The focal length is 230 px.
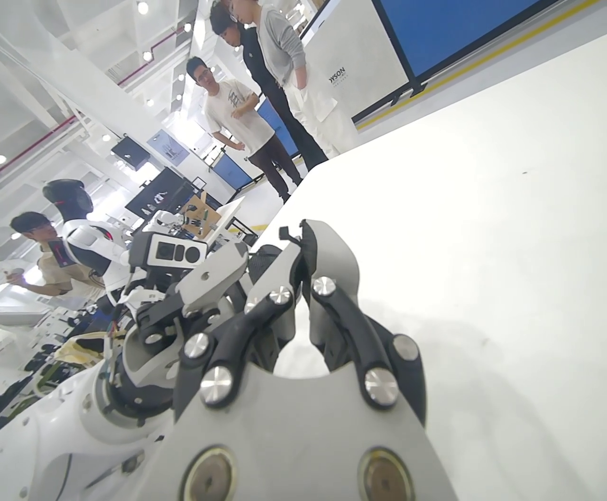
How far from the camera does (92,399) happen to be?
165 millimetres

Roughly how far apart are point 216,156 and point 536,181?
16.179ft

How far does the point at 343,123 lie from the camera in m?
1.507

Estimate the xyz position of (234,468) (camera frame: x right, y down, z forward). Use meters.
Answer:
(-0.016, 0.049, 0.045)

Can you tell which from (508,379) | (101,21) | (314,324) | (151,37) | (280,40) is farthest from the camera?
(151,37)

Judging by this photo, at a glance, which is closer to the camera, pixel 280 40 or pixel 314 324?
pixel 314 324

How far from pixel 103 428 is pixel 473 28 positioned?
2611 millimetres

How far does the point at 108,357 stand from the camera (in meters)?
0.163

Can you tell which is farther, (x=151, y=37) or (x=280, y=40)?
(x=151, y=37)

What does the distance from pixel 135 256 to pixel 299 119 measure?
1.575m

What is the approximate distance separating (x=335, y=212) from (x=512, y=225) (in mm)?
270

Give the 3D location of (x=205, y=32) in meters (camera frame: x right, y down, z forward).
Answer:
(-1.950, -3.883, 4.006)

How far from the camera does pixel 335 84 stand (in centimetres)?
232.5

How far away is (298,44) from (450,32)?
52.31 inches

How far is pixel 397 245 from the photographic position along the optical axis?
0.887 ft

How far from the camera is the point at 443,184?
28.3 centimetres

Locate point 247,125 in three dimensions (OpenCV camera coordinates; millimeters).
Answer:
(-521, -981, 1856)

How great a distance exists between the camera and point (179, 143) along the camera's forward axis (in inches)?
165.37

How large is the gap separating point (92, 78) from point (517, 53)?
555.7cm

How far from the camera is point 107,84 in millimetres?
3595

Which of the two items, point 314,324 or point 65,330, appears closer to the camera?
point 314,324

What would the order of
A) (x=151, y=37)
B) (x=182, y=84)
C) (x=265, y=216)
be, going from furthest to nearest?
(x=182, y=84)
(x=151, y=37)
(x=265, y=216)

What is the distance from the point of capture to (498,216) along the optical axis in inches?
8.19
